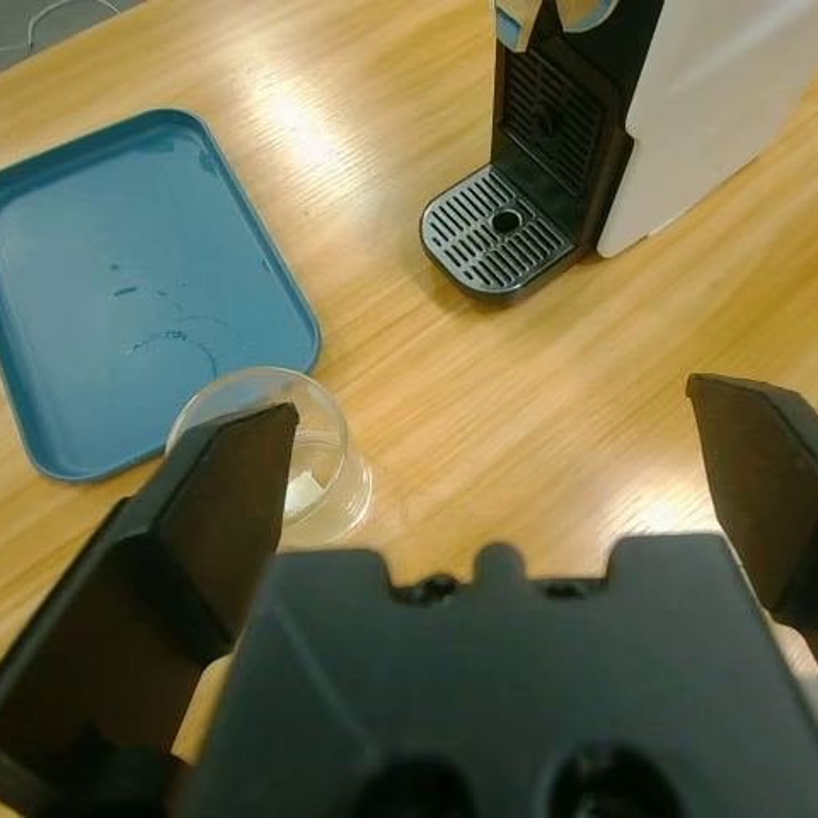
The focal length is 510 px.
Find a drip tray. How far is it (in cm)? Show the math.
Pixel: (486, 234)
Opposite edges: (444, 194), (532, 279)
Size in the image = sqrt((532 - 444)^2 + (279 - 194)^2) = 122 px
True size ≈ 8.1 cm
Distance = focal length * true size / size in the image = 510 * 8.1 / 122 = 33.9 cm
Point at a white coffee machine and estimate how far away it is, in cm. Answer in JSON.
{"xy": [631, 103], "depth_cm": 22.3}
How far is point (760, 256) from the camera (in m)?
0.35
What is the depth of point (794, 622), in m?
0.09
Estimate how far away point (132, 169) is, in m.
0.34
